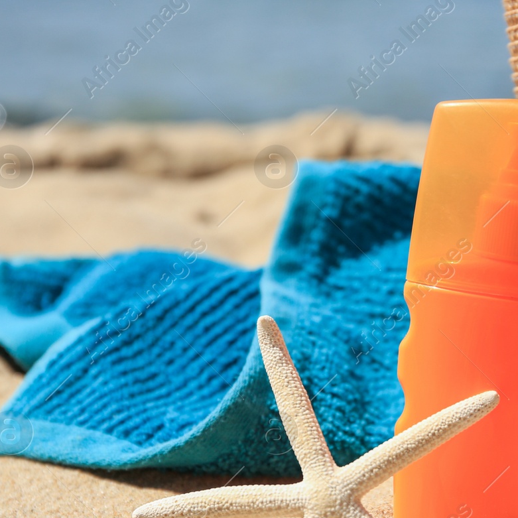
<question>Taking depth into account, what's the distance between the starfish arm seen at x=225, y=503 and the blue beach towel seen at x=201, y=340? (Unit: m)</question>
<answer>approx. 0.186 metres</answer>
<question>Estimate the true distance between the white starfish seen at x=322, y=484 and the orange sunscreen bottle seen at x=513, y=320. (Unit: m)</question>
<answer>approx. 0.089 metres</answer>
<question>Depth estimate for the blue beach towel, please. (Unit: m)</question>
<answer>approx. 0.524 metres</answer>
